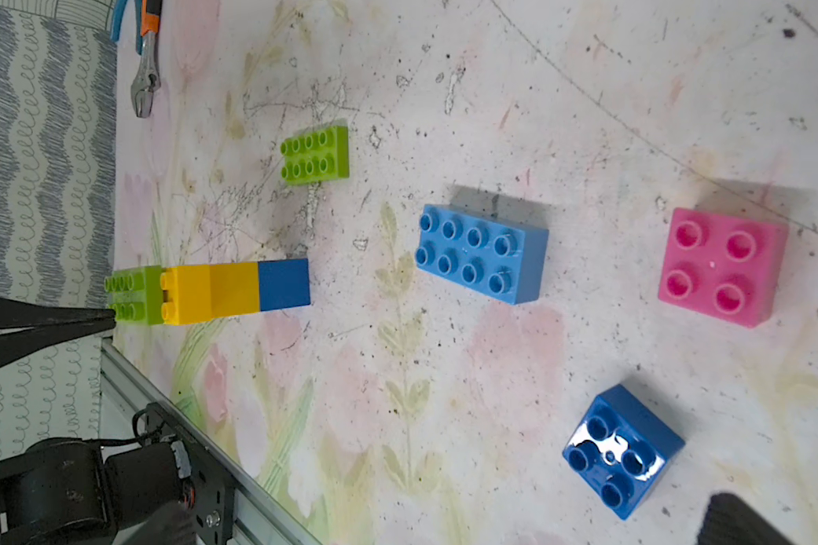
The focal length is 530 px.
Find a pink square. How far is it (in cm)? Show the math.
Pixel: (724, 257)
Endpoints: (713, 316), (731, 217)
Size in pixels = √((731 − 713)² + (316 − 217)²) = 101 px
Real size ≈ 3.1 cm
Distance = focal length × real size ÷ size in pixels = 530 × 3.1 ÷ 101 = 16.3 cm
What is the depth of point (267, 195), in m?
0.419
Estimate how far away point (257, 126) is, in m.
0.430
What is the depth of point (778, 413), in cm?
18.1
